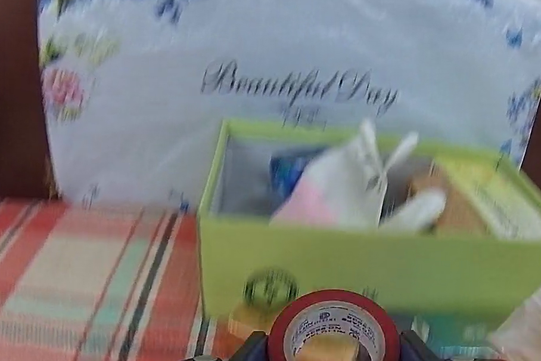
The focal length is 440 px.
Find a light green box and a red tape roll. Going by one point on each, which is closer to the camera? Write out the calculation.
Light green box: at (255, 258), depth ≈ 26.9 cm
Red tape roll: at (321, 312), depth ≈ 14.4 cm
Depths: 14.4 < 26.9
Closer: red tape roll
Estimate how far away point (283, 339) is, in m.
0.13
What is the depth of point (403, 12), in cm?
34.1
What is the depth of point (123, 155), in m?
0.38
